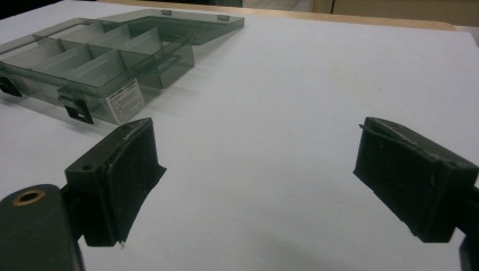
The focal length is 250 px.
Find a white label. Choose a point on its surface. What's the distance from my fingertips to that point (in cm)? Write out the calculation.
Where the fingertips would meet: at (258, 149), depth ≈ 11.2 cm
White label: at (125, 102), depth ≈ 21.5 cm
Forward = object depth - fingertip depth = 21.5 - 11.2 = 10.3 cm
Right of the fingertips ≈ -10.8 cm
Down from the fingertips ≈ -3.6 cm
Total distance = √(forward² + right² + down²) = √(10.3² + (-10.8)² + (-3.6)²) = 15.4 cm
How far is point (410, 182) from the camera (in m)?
0.07
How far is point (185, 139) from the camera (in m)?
0.21
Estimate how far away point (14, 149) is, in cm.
21.1
